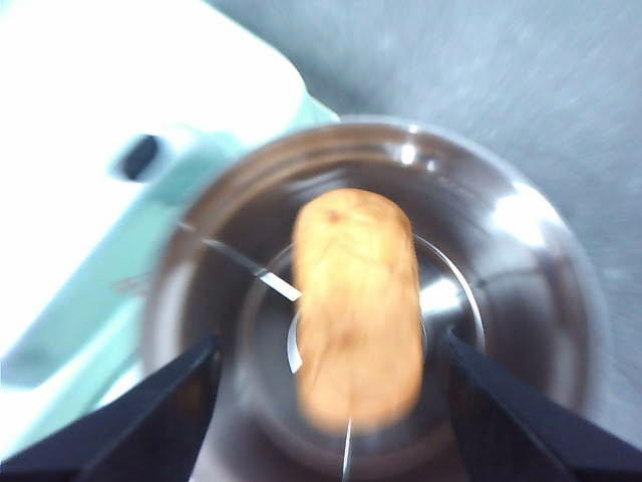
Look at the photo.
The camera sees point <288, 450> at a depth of 0.20 m.
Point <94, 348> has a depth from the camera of 0.21 m.
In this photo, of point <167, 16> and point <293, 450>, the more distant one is point <167, 16>.
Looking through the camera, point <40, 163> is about 0.22 m away.
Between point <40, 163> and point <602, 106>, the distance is 0.33 m.
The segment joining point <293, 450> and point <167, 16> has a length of 0.22 m.
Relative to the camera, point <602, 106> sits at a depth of 0.30 m.
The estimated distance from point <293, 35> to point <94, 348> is 0.25 m.
